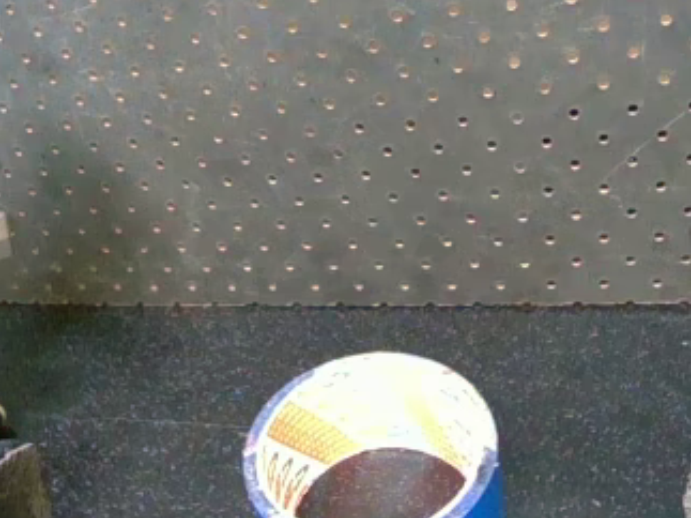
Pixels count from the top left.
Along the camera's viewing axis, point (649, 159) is 31.6 centimeters out.
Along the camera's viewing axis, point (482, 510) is 22.0 centimeters out.
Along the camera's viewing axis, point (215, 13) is 33.9 centimeters out.
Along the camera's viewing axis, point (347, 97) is 34.1 centimeters out.
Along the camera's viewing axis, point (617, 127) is 31.3 centimeters out.
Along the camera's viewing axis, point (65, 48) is 37.0 centimeters out.
